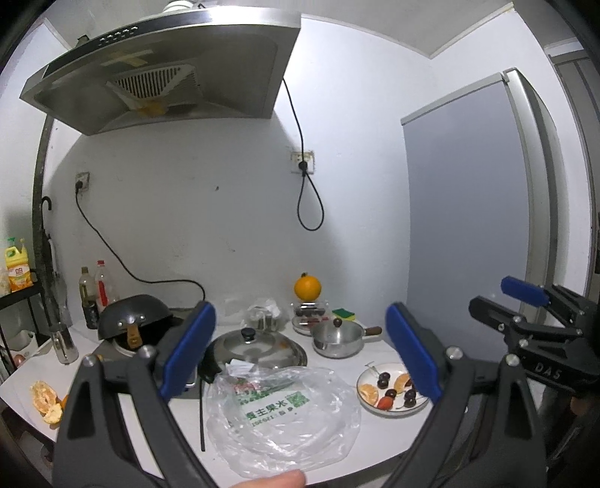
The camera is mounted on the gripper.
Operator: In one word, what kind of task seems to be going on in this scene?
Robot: Tidying
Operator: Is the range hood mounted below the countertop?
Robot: No, it's above it.
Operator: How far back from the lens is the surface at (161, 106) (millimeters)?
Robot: 586 mm
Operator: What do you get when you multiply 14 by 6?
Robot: Multiplying 14 by 6 gives 84.
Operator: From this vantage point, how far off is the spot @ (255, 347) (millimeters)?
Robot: 585 mm
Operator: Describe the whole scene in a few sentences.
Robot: This is a small kitchen with a white counter against a plain white wall, under a metal range hood. Cookware, bottles, a plate of food and a crinkled clear plastic bag sit on the counter, with a tall grey appliance that looks like a refrigerator to the right. Dark gripper arms with blue pads reach in from the lower part of the view.
